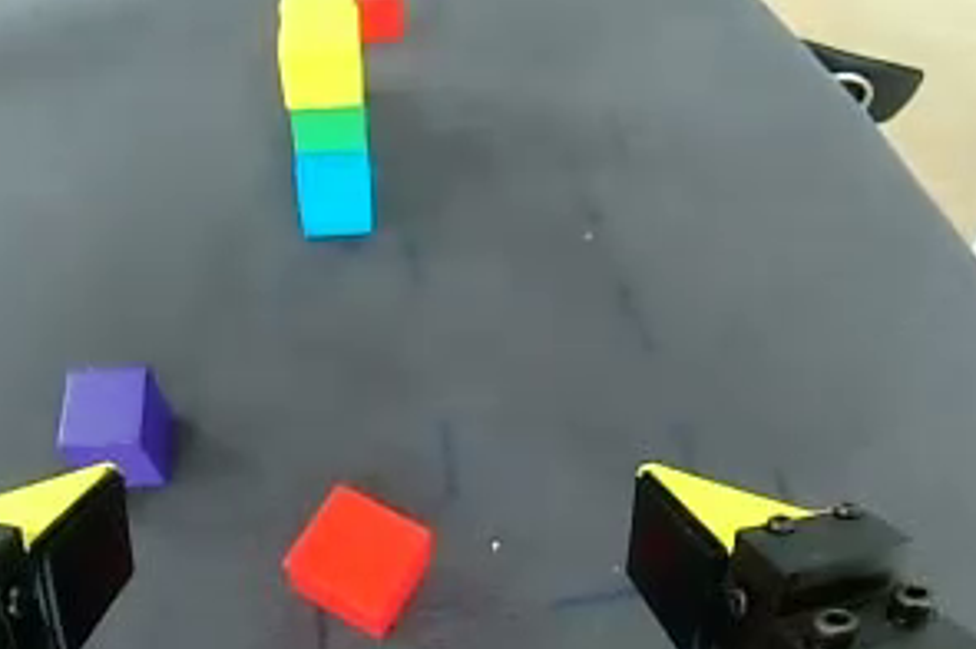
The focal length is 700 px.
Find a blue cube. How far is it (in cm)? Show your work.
Location: (335, 203)
Endpoints: (334, 153), (334, 236)
Apparent size = 236 - 153 = 83 px
Actual size ≈ 3.6 cm
Depth = focal length × actual size / apparent size = 700 × 3.6 / 83 = 30.4 cm
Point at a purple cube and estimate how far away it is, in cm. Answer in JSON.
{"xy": [114, 418], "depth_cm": 20.2}
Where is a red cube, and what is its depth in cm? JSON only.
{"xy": [358, 561], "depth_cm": 17.2}
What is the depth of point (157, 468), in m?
0.21
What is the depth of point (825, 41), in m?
1.99
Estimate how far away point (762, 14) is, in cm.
45.8
